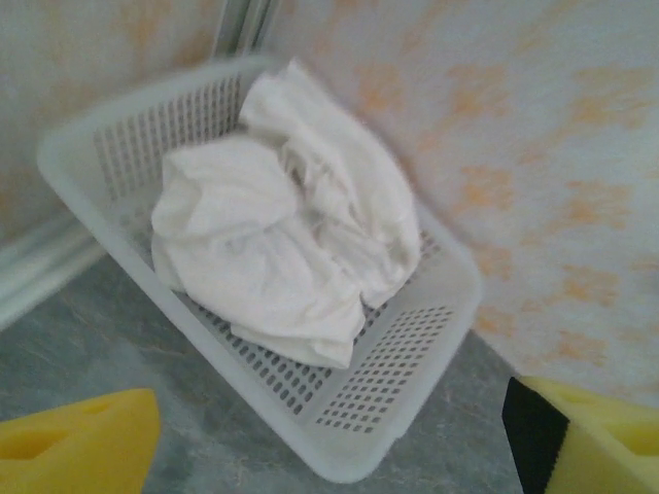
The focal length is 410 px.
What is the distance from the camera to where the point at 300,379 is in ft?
1.296

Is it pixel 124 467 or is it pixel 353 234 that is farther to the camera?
pixel 353 234

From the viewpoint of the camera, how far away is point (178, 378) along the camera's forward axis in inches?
14.07

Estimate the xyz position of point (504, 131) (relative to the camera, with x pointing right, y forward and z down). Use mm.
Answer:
(158, 353, -103)

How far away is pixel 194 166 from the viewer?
372 millimetres

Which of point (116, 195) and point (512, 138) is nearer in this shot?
point (512, 138)

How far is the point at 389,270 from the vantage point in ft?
1.380

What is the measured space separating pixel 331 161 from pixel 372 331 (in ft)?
0.628

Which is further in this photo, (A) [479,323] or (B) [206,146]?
(A) [479,323]

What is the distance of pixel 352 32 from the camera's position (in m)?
0.374

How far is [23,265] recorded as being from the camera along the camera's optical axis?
1.165 feet

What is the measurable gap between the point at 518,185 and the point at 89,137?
1.222 feet

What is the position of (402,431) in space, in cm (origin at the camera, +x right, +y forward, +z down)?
(5.9, 30.9, 14.1)

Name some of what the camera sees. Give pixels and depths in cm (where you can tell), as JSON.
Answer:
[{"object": "white plastic mesh basket", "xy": [412, 356]}, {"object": "wrinkled cream-white cloth t-shirt", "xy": [278, 241], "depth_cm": 38.9}, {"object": "orange-patterned wall", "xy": [535, 154], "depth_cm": 35.1}]

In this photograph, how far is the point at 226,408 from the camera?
36.3 cm

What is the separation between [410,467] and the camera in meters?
0.411

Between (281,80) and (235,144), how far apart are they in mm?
92

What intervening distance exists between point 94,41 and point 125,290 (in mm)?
206
